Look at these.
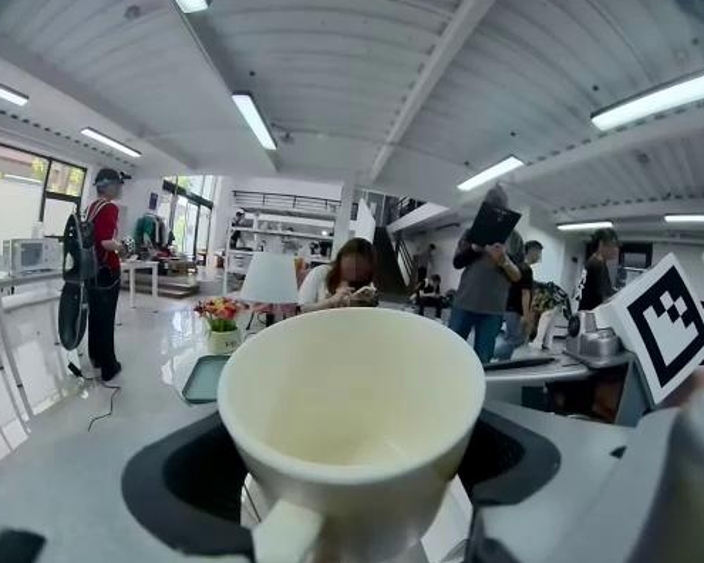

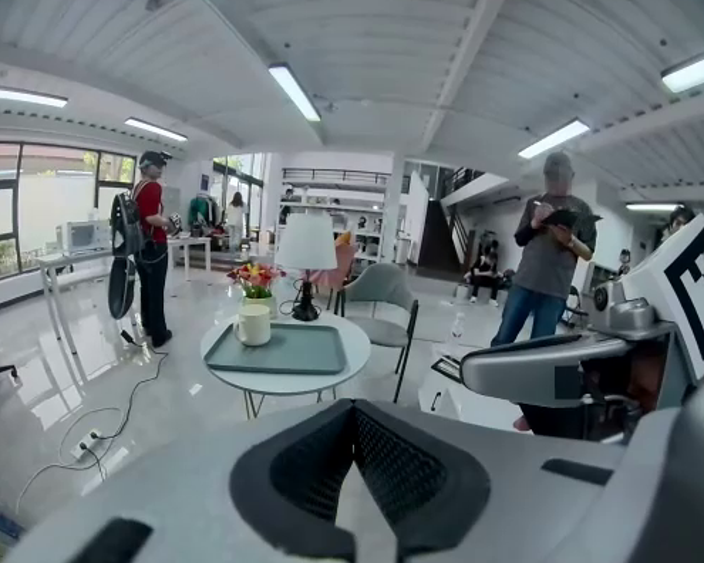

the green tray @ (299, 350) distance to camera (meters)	0.54
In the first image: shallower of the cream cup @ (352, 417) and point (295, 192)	cream cup @ (352, 417)
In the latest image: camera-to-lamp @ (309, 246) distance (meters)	0.64
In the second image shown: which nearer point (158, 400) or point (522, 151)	point (158, 400)
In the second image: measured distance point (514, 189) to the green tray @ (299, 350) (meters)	5.97
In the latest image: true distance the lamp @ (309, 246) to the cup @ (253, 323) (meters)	0.28
